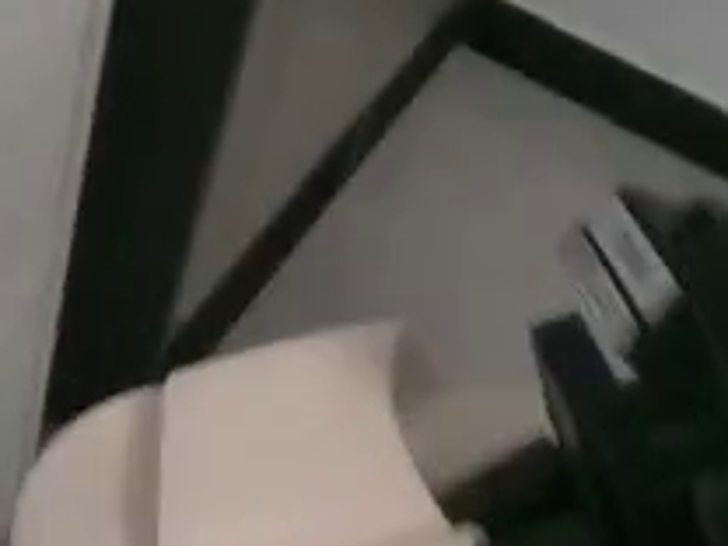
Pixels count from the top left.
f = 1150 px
Q1. Work out how far the spot at pixel (x=103, y=362) is from the camera's viewpoint. Tell me briefly.
A1. From the lens, the spot at pixel (x=103, y=362) is about 80.1 cm away.

Q2. From the camera, how far is the spot at pixel (x=617, y=495)? Tell me briefly.
A2. From where the picture was taken, the spot at pixel (x=617, y=495) is about 28.1 cm away.

Q3. Find the distance between the spot at pixel (x=579, y=383) and the camera. Tell me briefly.
A3. Seen from the camera, the spot at pixel (x=579, y=383) lies at a depth of 29.7 cm.

